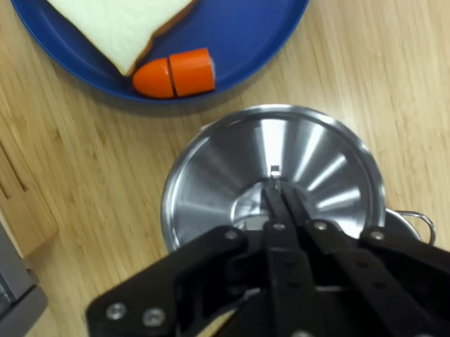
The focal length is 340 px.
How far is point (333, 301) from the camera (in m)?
0.091
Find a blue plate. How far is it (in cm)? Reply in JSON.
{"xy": [244, 28], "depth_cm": 28.9}
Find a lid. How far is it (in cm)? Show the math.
Position in the image: (281, 142)
Edge pixels: (166, 181), (376, 166)
Apparent size = sqrt((376 - 166)^2 + (181 - 166)^2) = 211 px
True size ≈ 10.9 cm
Distance = focal length * true size / apparent size = 340 * 10.9 / 211 = 17.6 cm
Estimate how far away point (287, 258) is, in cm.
10.0
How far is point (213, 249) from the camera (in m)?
0.111
